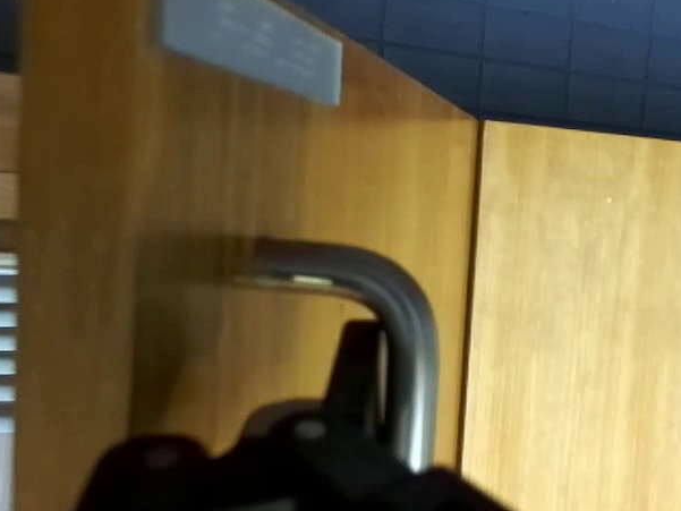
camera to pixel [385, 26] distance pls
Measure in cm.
Roughly 69.5 cm.
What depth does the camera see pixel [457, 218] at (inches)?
Roughly 14.5 in.
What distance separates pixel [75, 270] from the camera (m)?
Roughly 0.130 m.
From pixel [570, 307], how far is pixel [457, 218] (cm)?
Roughly 9.9 cm.
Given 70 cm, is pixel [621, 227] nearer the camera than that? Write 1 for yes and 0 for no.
1
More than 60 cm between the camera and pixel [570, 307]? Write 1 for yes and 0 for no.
0
